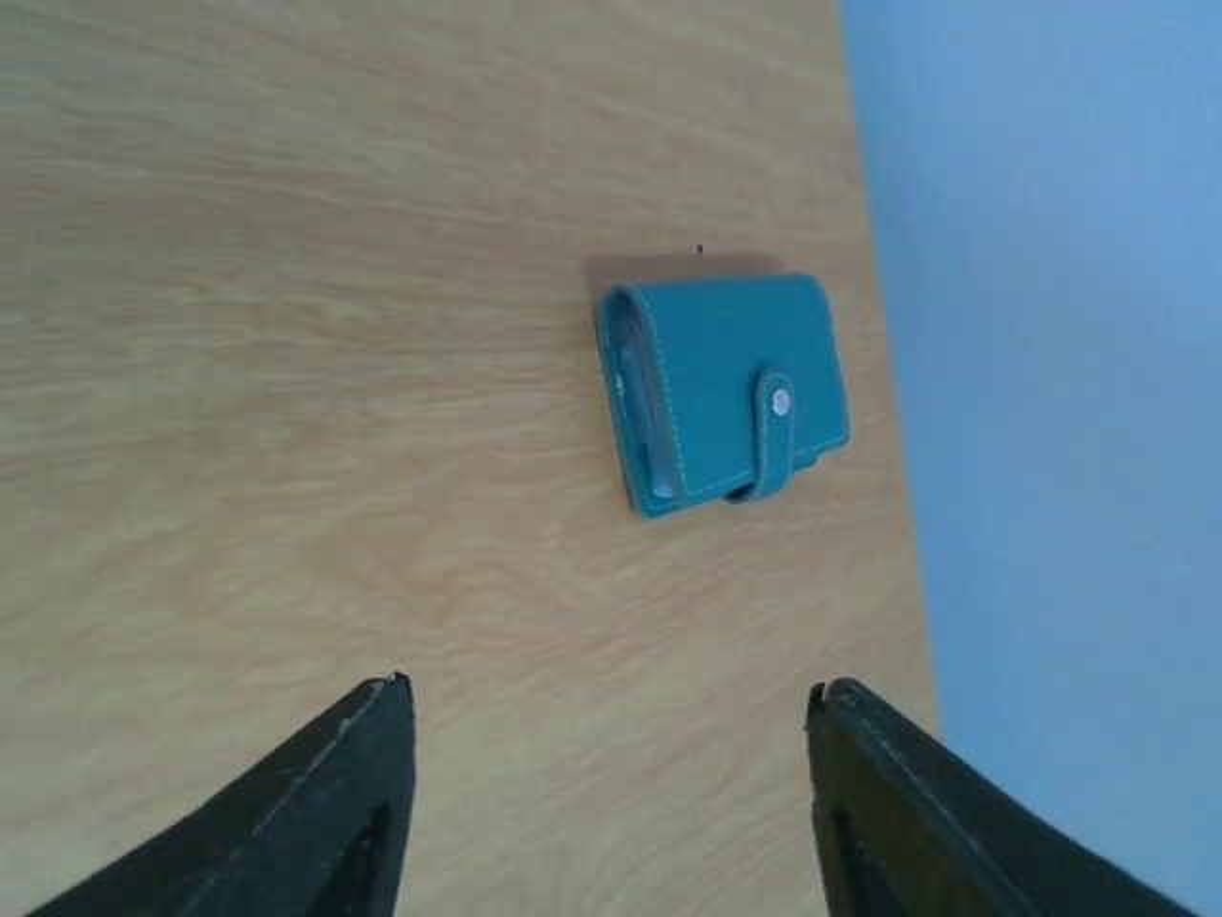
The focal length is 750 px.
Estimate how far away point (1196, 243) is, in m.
0.309
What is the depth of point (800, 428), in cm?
27.8
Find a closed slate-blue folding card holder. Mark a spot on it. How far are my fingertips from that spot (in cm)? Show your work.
Where the fingertips would meet: pixel (610, 719), depth: about 9.5 cm
Closed slate-blue folding card holder: pixel (726, 390), depth: about 25.3 cm
Ahead = object depth - fingertip depth = 25.3 - 9.5 = 15.8 cm
Right of the fingertips: about 4.0 cm
Down from the fingertips: about -5.5 cm
Total distance = sqrt(ahead^2 + right^2 + down^2) = sqrt(15.8^2 + 4.0^2 + (-5.5)^2) = 17.2 cm
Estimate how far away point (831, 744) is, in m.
0.088
